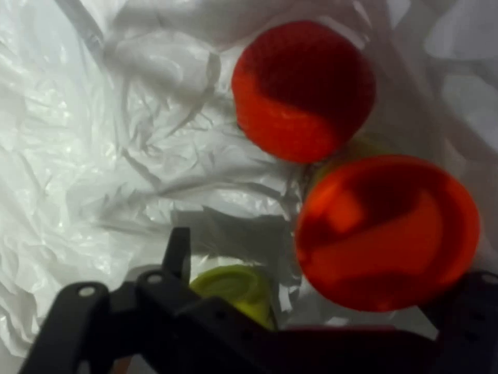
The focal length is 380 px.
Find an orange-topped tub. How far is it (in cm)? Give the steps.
Location: (386, 233)
Endpoints: (295, 242), (479, 223)
Size in pixels = sqrt((479 - 295)**2 + (242 - 223)**2) = 185 px
Physical size ~ 5.2 cm
Depth = focal length * physical size / size in pixels = 380 * 5.2 / 185 = 10.7 cm
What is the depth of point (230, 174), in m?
0.156
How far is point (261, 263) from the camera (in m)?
0.175
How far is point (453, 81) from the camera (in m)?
0.118
